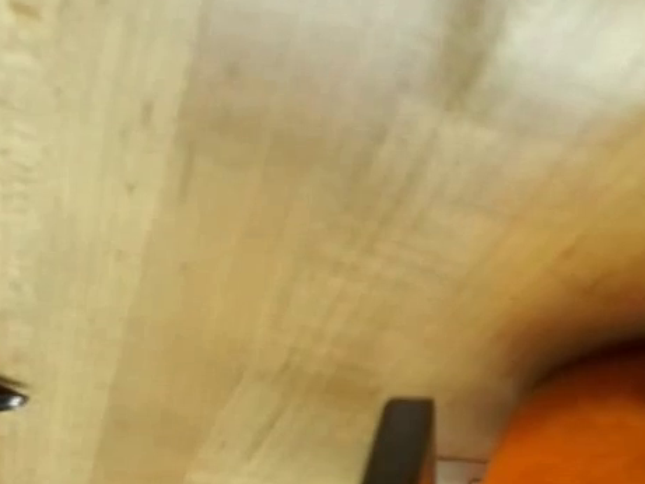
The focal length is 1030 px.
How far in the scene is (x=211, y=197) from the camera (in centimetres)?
17.0

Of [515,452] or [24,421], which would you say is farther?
[24,421]

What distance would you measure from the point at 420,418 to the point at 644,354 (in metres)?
0.062

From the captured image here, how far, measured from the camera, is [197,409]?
0.851ft

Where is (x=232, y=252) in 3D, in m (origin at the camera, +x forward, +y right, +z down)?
(0.185, -0.015, 0.002)

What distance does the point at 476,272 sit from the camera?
0.571 feet

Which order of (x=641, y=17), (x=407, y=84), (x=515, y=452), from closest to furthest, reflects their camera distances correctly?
(x=641, y=17), (x=407, y=84), (x=515, y=452)

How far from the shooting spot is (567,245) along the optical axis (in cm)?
16.0

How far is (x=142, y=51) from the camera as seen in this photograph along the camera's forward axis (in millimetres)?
143

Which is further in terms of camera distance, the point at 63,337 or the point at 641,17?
the point at 63,337

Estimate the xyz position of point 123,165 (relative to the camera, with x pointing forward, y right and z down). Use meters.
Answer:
(0.168, -0.029, -0.011)

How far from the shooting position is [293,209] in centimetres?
16.8

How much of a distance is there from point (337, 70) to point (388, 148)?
0.65 inches

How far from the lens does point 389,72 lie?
0.440 ft

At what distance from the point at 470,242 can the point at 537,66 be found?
0.147ft

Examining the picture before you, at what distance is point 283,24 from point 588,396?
9.3cm

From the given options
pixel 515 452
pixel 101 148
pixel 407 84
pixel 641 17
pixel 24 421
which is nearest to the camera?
pixel 641 17

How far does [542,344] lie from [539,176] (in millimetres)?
56

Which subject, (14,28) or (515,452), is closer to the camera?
(14,28)

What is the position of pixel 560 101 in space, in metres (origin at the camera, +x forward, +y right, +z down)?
(0.131, 0.030, -0.018)

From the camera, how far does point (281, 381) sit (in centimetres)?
23.5

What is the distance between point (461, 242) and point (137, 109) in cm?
5.2

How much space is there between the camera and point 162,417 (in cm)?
27.0
